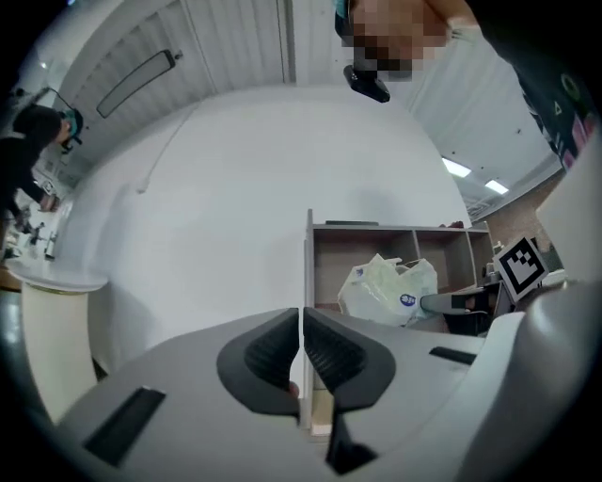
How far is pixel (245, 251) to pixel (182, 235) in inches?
Around 12.2 inches, point to point.

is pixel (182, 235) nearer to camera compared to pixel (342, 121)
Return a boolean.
true

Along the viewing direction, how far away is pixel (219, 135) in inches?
The camera is 28.2 inches from pixel (219, 135).

